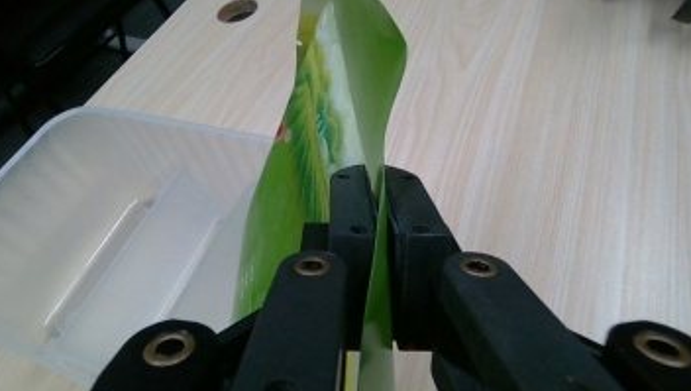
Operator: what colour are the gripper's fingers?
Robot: the gripper's fingers are black.
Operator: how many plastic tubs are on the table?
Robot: just one
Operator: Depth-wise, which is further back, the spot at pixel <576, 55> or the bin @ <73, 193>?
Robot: spot at pixel <576, 55>
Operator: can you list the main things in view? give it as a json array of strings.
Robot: ["black robot gripper", "green packet", "clear plastic container", "light wooden table"]
